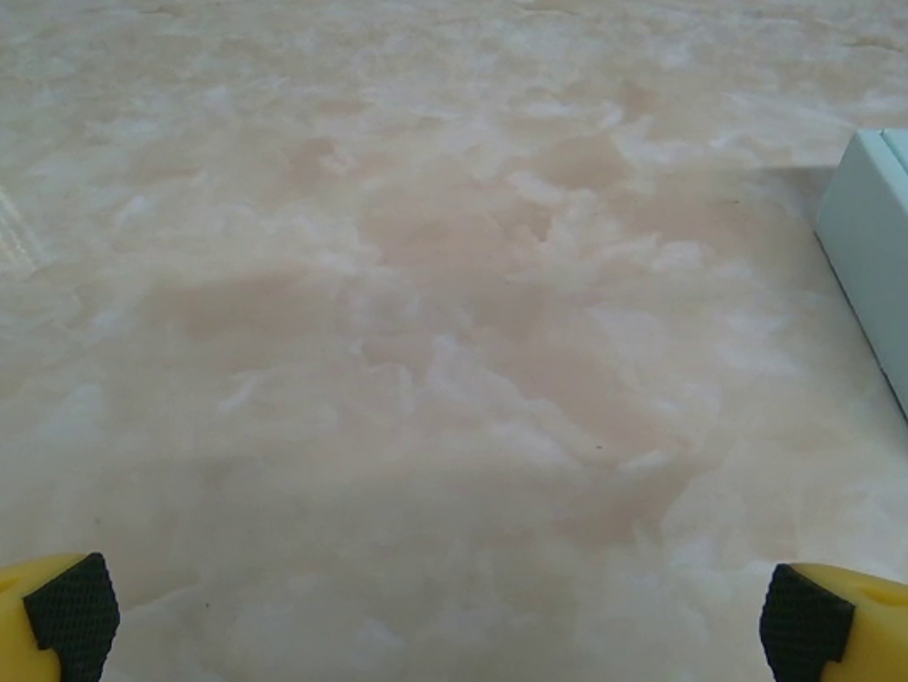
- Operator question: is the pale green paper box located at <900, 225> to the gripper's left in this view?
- No.
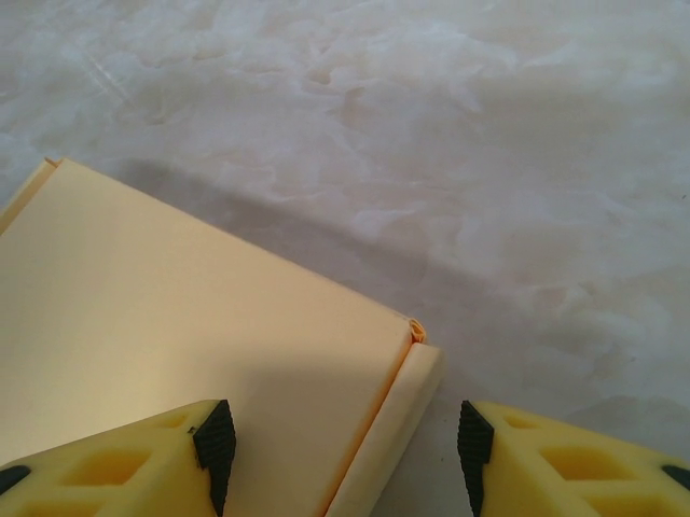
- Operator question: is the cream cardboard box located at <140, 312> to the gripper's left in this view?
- Yes.
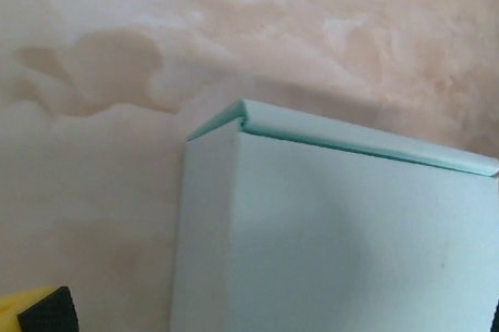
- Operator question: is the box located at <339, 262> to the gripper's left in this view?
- No.
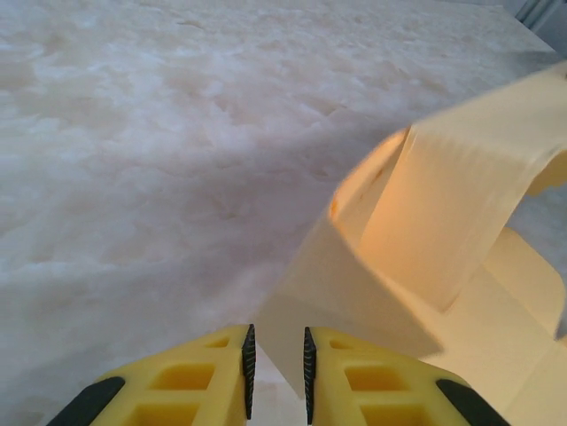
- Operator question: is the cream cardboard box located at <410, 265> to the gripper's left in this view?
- No.
